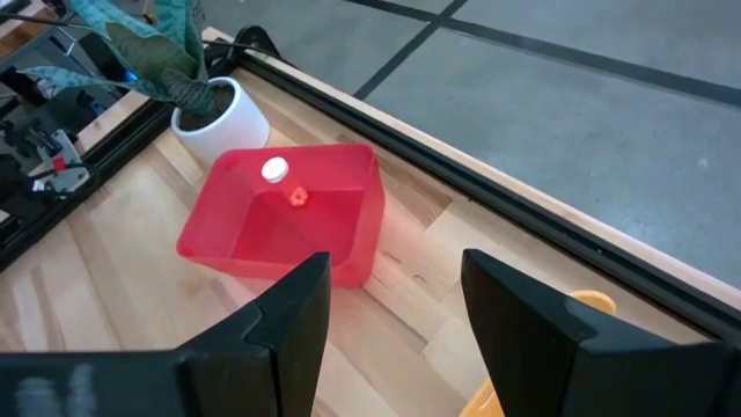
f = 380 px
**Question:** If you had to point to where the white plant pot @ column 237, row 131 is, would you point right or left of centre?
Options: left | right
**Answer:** left

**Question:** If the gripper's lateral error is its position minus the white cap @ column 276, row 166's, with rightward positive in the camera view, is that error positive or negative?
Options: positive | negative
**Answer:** positive

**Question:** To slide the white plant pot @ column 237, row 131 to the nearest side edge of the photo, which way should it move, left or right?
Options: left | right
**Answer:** left

